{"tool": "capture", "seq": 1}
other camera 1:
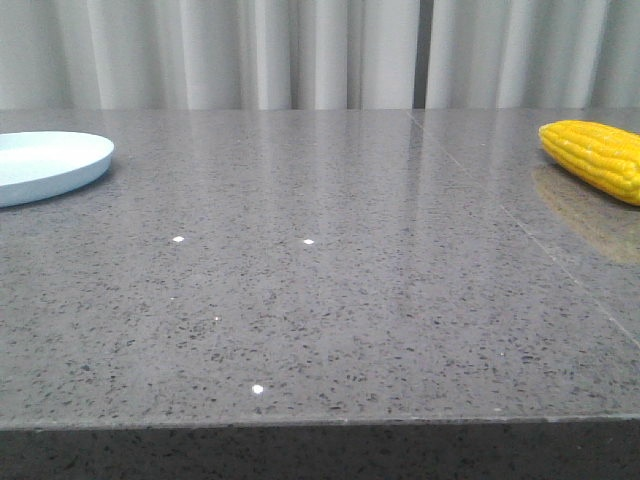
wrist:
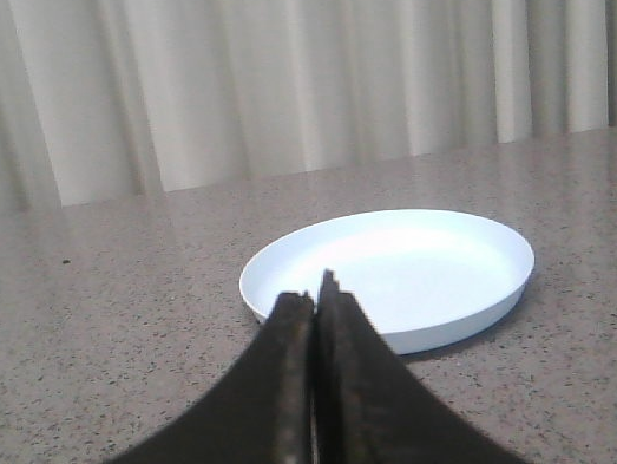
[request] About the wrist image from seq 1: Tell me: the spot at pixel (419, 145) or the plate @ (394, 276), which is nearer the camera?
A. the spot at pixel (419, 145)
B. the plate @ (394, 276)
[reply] B. the plate @ (394, 276)
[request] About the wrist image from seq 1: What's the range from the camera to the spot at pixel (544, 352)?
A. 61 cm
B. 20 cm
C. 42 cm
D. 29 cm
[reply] D. 29 cm
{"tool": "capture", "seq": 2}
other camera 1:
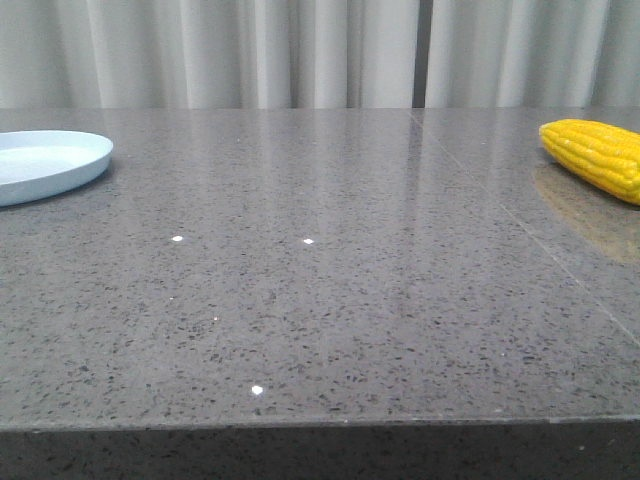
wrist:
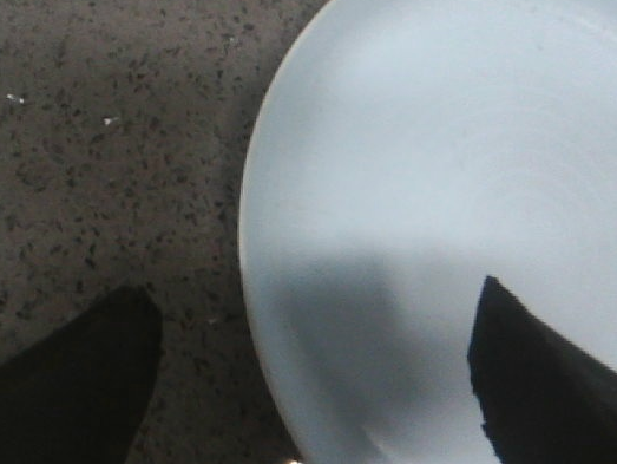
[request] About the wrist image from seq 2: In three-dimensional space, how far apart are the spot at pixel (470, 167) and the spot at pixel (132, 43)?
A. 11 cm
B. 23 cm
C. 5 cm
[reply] A. 11 cm
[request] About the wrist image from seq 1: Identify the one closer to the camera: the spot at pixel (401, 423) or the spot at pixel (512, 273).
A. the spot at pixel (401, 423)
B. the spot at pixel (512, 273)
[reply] A. the spot at pixel (401, 423)
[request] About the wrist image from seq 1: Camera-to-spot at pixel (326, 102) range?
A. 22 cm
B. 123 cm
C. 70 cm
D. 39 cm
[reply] C. 70 cm
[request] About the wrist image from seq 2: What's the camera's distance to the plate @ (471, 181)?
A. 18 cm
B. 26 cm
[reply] A. 18 cm
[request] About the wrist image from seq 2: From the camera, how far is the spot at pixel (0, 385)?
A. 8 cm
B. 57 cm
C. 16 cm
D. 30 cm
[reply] A. 8 cm
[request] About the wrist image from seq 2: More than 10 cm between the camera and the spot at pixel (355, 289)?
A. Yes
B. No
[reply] A. Yes
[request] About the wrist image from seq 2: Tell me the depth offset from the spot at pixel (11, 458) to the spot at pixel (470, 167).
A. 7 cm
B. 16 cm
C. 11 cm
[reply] C. 11 cm
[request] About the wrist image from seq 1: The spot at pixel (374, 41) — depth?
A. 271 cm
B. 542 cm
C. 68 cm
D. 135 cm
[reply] C. 68 cm
